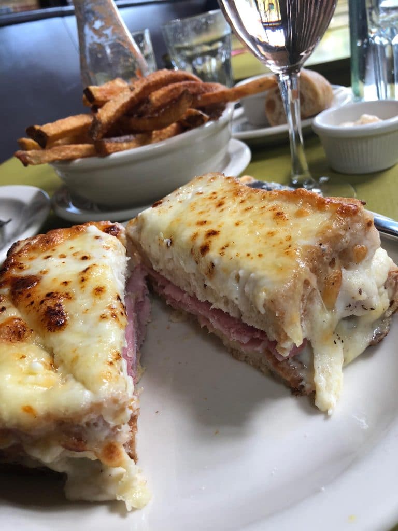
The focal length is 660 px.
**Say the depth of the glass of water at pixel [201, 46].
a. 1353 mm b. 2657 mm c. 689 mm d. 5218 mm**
c

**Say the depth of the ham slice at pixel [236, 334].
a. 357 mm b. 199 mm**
a

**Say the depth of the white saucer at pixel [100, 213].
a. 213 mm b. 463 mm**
b

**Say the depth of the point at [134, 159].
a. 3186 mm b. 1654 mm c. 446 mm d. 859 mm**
c

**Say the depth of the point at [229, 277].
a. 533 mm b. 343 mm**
b

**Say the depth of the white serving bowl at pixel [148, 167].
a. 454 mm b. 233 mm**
a

